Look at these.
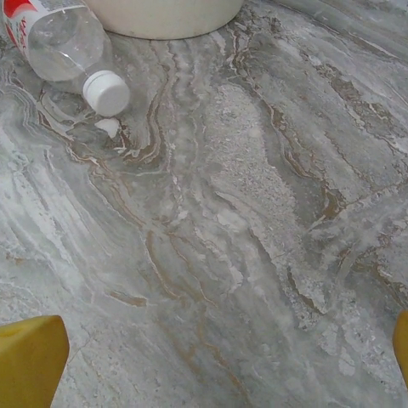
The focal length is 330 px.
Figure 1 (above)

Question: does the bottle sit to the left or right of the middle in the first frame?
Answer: left

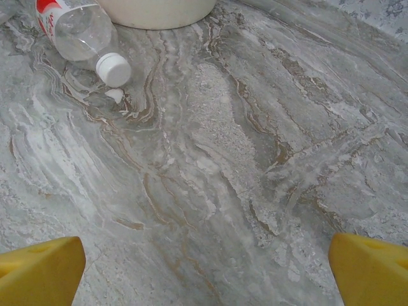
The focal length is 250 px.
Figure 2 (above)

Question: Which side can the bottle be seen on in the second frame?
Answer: left

